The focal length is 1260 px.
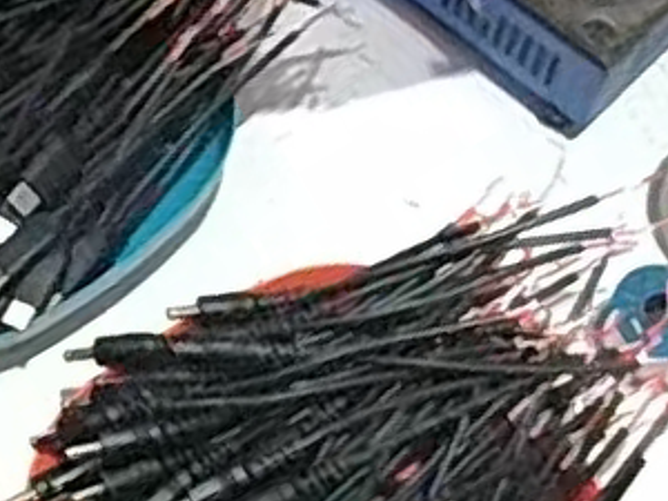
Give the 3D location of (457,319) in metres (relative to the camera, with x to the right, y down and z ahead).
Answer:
(0.033, 0.019, 0.339)

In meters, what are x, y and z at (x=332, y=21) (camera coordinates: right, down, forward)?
(-0.001, -0.079, 0.437)

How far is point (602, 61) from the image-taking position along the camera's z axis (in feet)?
1.287

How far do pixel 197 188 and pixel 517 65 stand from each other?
0.116 metres

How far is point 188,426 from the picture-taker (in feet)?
1.052

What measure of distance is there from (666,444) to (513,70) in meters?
0.132

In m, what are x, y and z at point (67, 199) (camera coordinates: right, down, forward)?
(-0.076, -0.015, 0.359)

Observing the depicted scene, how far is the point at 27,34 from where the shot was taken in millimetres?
379

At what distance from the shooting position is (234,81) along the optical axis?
38.7 centimetres

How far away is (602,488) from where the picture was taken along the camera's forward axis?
0.334m

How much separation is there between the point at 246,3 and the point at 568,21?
0.101m

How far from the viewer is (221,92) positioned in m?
0.385

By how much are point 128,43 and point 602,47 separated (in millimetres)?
145

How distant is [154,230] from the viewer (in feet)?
1.255

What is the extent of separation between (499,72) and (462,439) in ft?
0.499

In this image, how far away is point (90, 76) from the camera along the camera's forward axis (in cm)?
37.4

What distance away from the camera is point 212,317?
1.137ft
